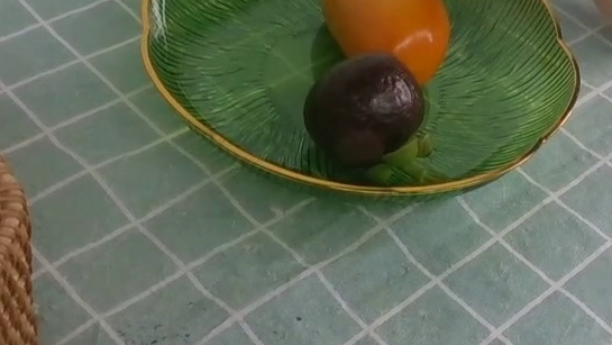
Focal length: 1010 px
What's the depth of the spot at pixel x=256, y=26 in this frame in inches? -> 23.5
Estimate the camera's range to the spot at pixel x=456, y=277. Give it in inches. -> 19.0
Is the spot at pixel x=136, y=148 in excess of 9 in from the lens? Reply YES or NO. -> YES
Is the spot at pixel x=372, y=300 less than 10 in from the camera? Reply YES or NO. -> NO
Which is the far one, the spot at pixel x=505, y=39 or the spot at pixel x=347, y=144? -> spot at pixel x=505, y=39
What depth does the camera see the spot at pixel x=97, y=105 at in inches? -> 21.1
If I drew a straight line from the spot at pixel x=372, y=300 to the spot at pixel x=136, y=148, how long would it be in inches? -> 5.7
